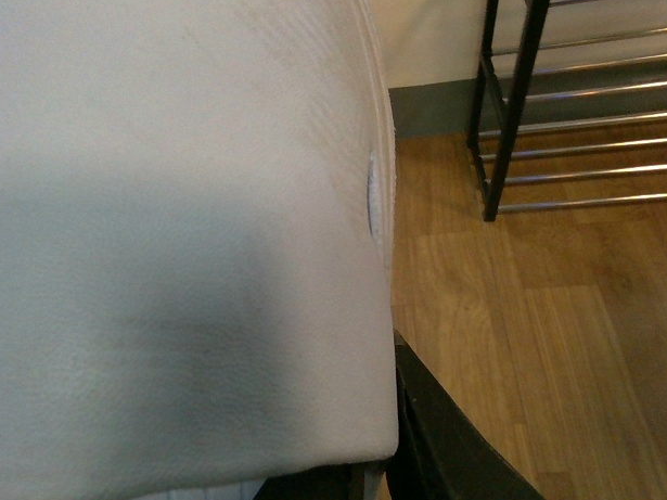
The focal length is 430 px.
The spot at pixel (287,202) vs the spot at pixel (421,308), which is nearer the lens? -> the spot at pixel (287,202)
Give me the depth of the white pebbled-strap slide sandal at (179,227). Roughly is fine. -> 59 millimetres
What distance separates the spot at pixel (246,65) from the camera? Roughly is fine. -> 65 millimetres
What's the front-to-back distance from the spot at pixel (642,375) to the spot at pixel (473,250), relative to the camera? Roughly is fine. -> 123 millimetres
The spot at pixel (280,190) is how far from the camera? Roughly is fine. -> 62 millimetres
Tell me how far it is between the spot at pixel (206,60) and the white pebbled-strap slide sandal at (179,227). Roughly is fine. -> 26 millimetres
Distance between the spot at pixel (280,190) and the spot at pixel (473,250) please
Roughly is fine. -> 650 millimetres
